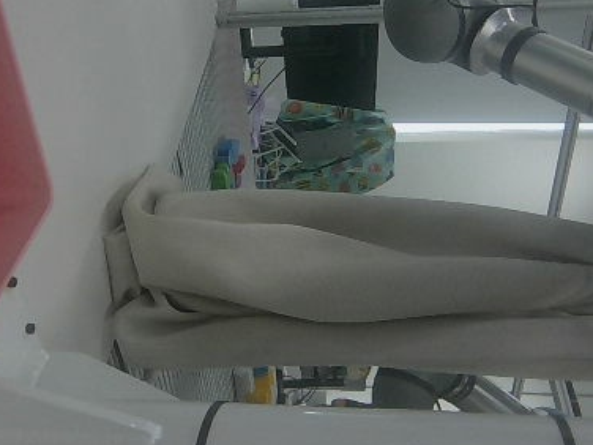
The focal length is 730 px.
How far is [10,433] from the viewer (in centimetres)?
55.2

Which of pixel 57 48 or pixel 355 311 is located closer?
pixel 57 48

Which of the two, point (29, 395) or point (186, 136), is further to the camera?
point (186, 136)

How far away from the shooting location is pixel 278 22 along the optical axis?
5.286 feet

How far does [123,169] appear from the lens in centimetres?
96.2

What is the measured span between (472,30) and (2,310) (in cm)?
81.6

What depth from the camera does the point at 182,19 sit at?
1.288m

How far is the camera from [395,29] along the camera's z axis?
1.127 m

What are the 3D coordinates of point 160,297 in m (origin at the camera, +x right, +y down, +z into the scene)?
(-0.171, 0.094, 0.911)

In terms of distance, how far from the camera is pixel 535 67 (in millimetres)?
1081

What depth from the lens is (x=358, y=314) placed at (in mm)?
889

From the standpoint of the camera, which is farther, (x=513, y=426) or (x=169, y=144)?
(x=169, y=144)

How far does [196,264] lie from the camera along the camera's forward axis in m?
0.868

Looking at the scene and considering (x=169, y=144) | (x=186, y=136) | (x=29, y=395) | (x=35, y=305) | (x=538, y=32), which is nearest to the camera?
(x=29, y=395)

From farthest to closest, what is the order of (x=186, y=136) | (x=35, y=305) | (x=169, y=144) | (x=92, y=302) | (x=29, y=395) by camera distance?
(x=186, y=136) > (x=169, y=144) > (x=92, y=302) > (x=35, y=305) > (x=29, y=395)

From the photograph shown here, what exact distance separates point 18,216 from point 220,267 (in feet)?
1.333

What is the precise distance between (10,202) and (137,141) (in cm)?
55.2

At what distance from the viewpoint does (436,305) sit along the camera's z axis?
0.902 m

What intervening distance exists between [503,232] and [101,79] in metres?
0.540

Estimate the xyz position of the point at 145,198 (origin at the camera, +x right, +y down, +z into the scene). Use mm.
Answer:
(-199, -32, 950)

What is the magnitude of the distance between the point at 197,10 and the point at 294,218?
2.192 ft

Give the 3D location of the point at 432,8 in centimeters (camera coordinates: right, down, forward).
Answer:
(20.3, -31.8, 107.8)

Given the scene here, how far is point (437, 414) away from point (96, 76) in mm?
548
